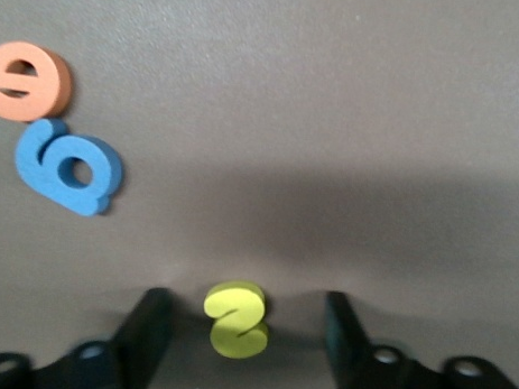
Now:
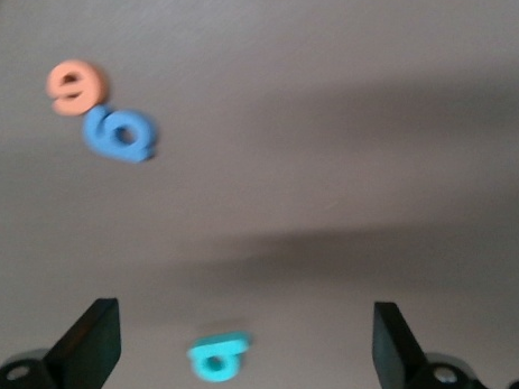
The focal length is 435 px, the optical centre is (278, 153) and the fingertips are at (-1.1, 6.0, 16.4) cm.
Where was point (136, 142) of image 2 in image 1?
[90, 187]
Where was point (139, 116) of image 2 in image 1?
[107, 149]
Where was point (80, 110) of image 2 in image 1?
[21, 116]
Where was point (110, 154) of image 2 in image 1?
[45, 192]
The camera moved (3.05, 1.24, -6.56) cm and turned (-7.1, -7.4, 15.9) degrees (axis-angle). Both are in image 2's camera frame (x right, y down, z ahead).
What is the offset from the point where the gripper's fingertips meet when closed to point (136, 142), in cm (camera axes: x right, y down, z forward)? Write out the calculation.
Same point in image 1: (90, 187)
Lens distortion: small
With the camera's turn undone = (90, 187) rotated by (7.1, 7.4, -15.9) degrees = (162, 173)
Disparity in y = 173 - 142 = 31 px
Pixels from centre = 173 - 153 = 20 px
Depth = (focal length × move down - pixels from centre × move ahead) / disparity = (435 × 1.24 - 20 × (-6.56)) / 31 = (539.4 - (-131.2)) / 31 = 670.6 / 31 = 21.6 cm
Right of the camera = (x - centre x) × depth / focal length = (136 - 278) × 21.6 / 435 = -7.1 cm
Down from the camera = (y - centre y) × depth / focal length = (142 - 153) × 21.6 / 435 = -0.5 cm
From the fingertips = (right, down, depth) - fingertips = (-7.1, -0.5, 21.6) - (-1.1, 6.0, 16.4) = (-6.0, -6.5, 5.2) cm
Would closing now pinch that exact spot? no
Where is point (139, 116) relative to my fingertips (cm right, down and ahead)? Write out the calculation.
Same point in image 1: (107, 149)
Lens distortion: small
With the camera's turn undone = (107, 149) rotated by (7.1, 7.4, -15.9) degrees = (166, 135)
Disparity in x = 166 - 139 = 27 px
Pixels from centre = 166 - 278 = -112 px
Depth = (focal length × move right - pixels from centre × move ahead) / disparity = (435 × 3.05 - (-112) × (-6.56)) / 27 = (1326.75 - 734.72) / 27 = 592.03 / 27 = 21.9 cm
Right of the camera = (x - centre x) × depth / focal length = (139 - 278) × 21.9 / 435 = -7.0 cm
Down from the camera = (y - centre y) × depth / focal length = (116 - 153) × 21.9 / 435 = -1.9 cm
From the fingertips = (right, down, depth) - fingertips = (-7.0, -1.9, 21.9) - (-1.1, 6.0, 16.4) = (-5.9, -7.9, 5.5) cm
Would closing now pinch that exact spot? no
